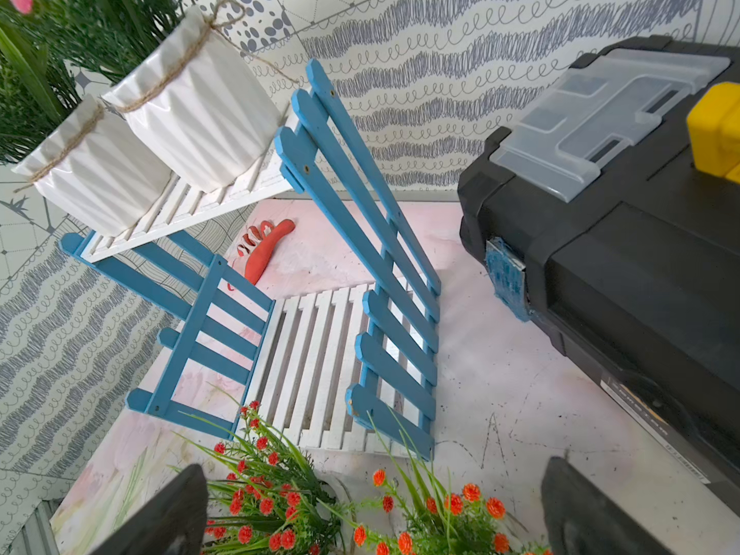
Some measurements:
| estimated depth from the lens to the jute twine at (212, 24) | 0.225m |
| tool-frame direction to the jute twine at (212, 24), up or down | up |
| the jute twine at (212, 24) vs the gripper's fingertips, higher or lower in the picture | higher |
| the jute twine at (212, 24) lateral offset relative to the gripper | 0.106m to the left |
